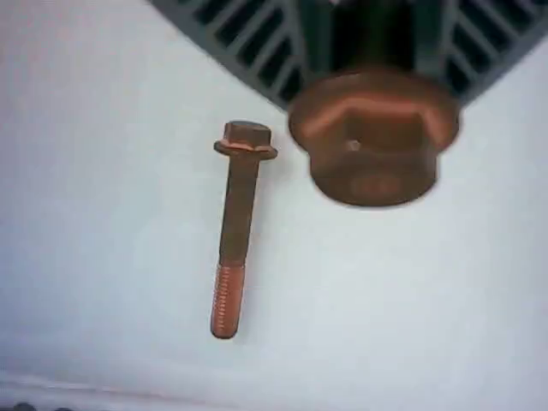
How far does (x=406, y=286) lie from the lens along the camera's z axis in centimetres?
26.9

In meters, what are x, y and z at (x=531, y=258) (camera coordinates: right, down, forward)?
(0.181, 0.037, 0.272)

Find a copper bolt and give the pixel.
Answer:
[372, 142]

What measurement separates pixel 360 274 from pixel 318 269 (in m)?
0.029

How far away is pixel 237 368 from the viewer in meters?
0.260

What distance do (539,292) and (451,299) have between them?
0.203 ft

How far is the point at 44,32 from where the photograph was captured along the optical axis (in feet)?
0.949

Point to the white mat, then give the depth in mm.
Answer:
(104, 257), 268 mm

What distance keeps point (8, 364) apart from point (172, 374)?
111 mm

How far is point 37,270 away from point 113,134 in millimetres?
108

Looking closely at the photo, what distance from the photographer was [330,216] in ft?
0.902

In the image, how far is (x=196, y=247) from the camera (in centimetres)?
27.0

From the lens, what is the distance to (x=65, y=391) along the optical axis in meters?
0.256

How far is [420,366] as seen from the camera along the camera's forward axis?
10.31 inches

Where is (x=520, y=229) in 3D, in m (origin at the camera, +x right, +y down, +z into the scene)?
(0.175, 0.017, 0.275)

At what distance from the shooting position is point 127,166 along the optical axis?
0.911ft
